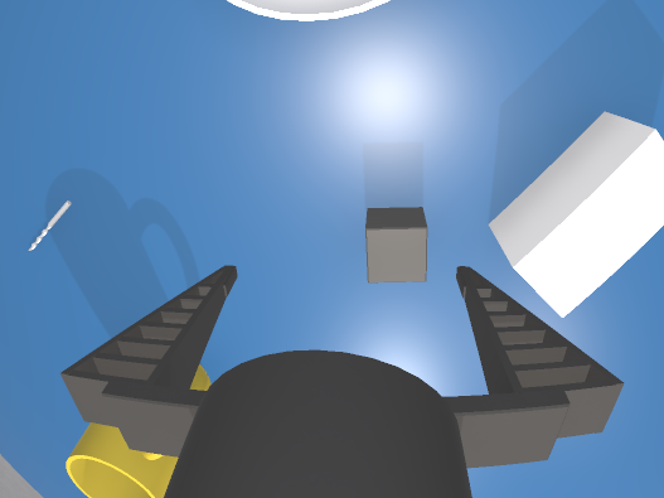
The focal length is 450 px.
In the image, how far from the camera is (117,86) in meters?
0.237

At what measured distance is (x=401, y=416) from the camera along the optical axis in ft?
0.223

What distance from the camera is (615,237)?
18.5cm

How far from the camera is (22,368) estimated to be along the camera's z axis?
0.358 metres

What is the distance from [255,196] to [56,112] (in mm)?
151

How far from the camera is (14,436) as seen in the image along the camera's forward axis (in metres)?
0.420

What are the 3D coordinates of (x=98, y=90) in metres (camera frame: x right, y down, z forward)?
(-0.146, -0.096, 0.239)

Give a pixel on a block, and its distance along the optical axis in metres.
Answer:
(396, 245), 0.227 metres

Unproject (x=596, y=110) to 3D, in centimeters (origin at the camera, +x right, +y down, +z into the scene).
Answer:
(14.9, -7.9, 21.3)

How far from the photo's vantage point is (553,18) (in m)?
0.195

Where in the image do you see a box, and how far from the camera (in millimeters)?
[591,209], 181 millimeters

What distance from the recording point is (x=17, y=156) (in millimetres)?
264

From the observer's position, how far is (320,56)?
0.220 m
